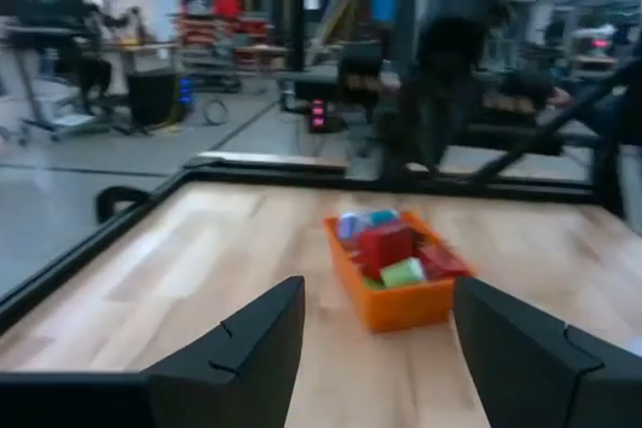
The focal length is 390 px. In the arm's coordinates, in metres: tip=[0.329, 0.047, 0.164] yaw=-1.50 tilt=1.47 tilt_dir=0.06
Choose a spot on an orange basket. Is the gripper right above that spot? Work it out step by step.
Orange basket: at (393, 307)
Spot straight below the gripper: below the image
Offset right in the image ≈ 0.038 m
Offset up in the image ≈ 0.196 m
Image right, in the arm's axes = (cos(yaw), sin(yaw)) = (cos(-1.50), sin(-1.50)) = (0.071, -0.997)
Image up, in the arm's axes = (-sin(yaw), cos(yaw)) = (0.997, 0.071)
Move = offset right * image right + offset up * image up = 0.038 * (0.071, -0.997) + 0.196 * (0.997, 0.071) = (0.198, -0.024) m
New position = tip + move = (0.329, 0.047) + (0.198, -0.024) = (0.527, 0.023) m
Distance to move = sqrt(0.198^2 + (-0.024)^2) = 0.199 m
Lined up (within 0.02 m)? 0.199 >= 0.02, so no
